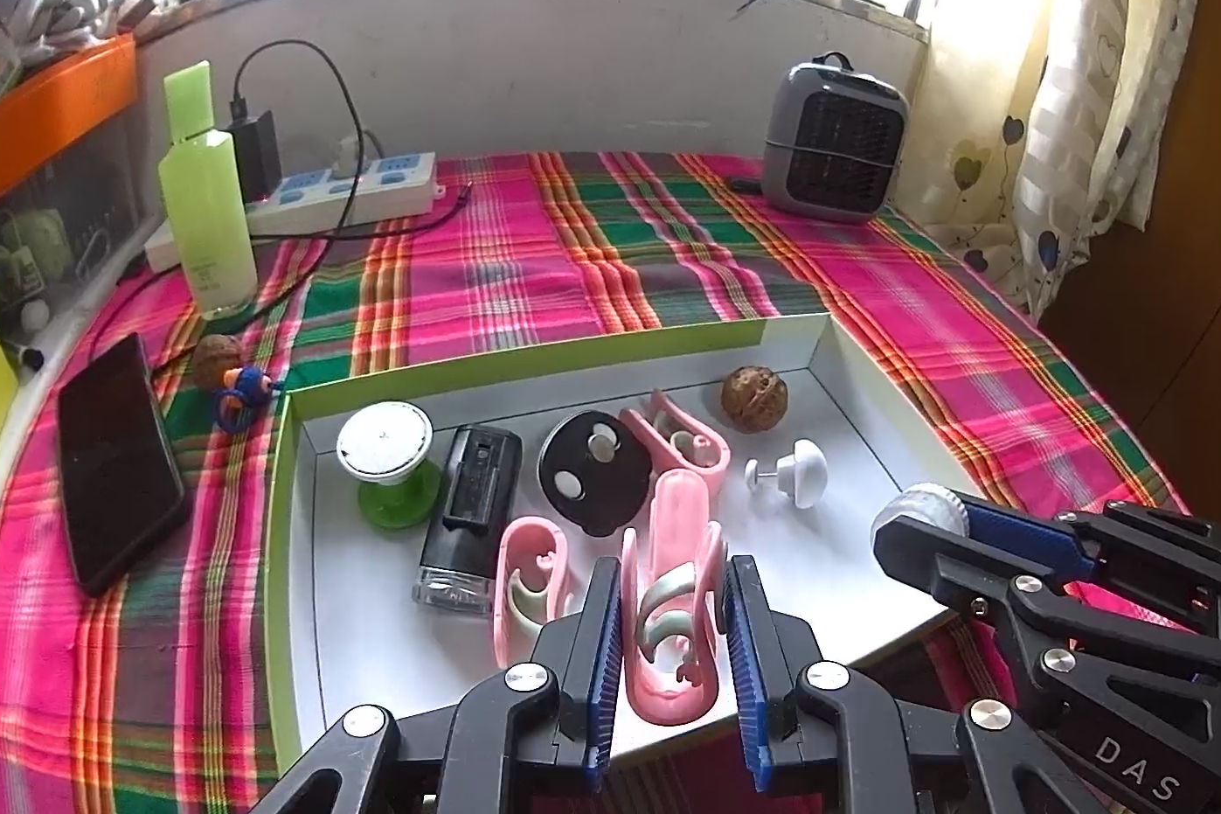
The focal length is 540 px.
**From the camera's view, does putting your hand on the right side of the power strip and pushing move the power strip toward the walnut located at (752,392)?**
no

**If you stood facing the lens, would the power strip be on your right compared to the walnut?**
yes

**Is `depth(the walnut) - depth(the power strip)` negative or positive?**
negative

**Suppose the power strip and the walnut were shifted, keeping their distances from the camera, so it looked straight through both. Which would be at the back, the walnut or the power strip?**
the power strip

